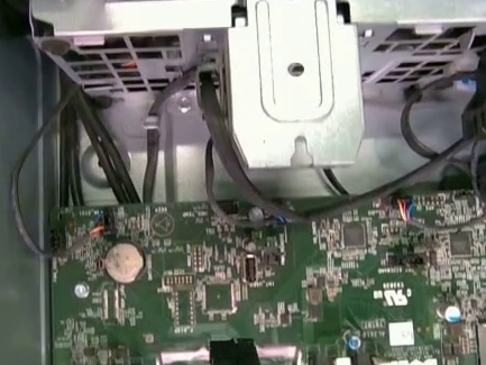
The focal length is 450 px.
Input: Is it accurate to tell a viewer of this photo that the metal drive cage sits on the left side of the coin battery at x=124, y=261?
Output: no
Input: Gust hitting the coin battery at x=124, y=261 on its outward-facing side: would it move left or right in the photo?
Output: right
